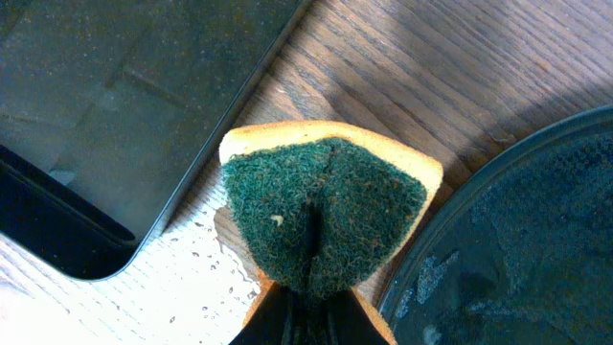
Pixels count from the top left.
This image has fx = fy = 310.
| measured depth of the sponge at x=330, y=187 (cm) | 7.5 |
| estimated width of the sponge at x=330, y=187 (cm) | 4.9 |
